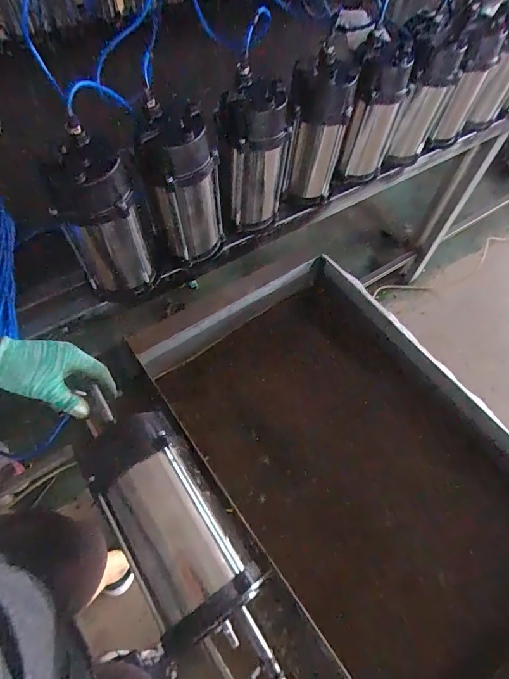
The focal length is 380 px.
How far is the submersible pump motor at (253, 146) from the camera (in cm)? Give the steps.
Edges: (245, 60), (245, 231)
Physical size ~ 32.4 cm
Size in pixels = 231 - 60 = 171 px
Distance = focal length * physical size / size in pixels = 380 * 32.4 / 171 = 72.0 cm
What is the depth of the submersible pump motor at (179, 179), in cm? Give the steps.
Edges: (149, 95), (208, 257)
Physical size ~ 30.3 cm
Size in pixels = sqrt((208 - 149)**2 + (257 - 95)**2) = 172 px
Distance = focal length * physical size / size in pixels = 380 * 30.3 / 172 = 66.9 cm
